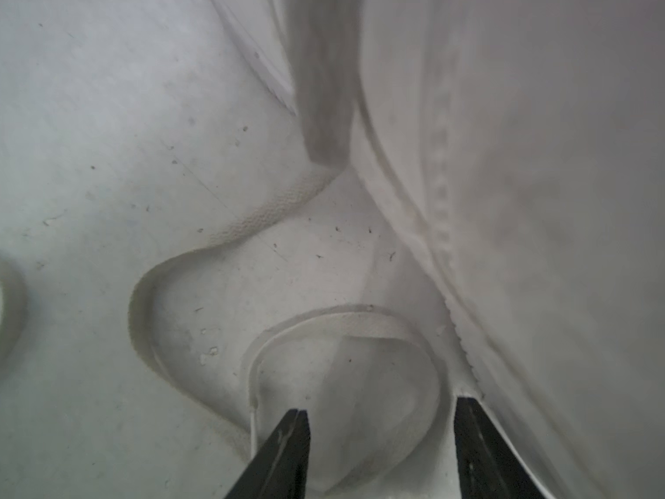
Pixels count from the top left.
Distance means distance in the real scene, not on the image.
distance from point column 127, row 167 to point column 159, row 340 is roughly 63 millimetres
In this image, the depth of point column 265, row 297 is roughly 110 millimetres.
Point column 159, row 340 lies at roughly 115 millimetres from the camera.
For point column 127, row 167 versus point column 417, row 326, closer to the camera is point column 417, row 326.
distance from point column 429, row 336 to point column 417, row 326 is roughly 5 millimetres
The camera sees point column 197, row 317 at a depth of 113 millimetres.
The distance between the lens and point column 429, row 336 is 100 millimetres.
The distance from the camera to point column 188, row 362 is 112 millimetres.
